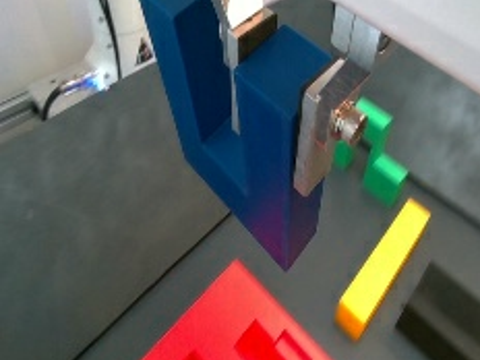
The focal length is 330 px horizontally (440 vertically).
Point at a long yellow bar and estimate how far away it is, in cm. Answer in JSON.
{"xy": [356, 305], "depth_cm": 41.5}
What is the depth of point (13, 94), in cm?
73.5
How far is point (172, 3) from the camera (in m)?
0.151
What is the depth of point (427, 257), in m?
0.507
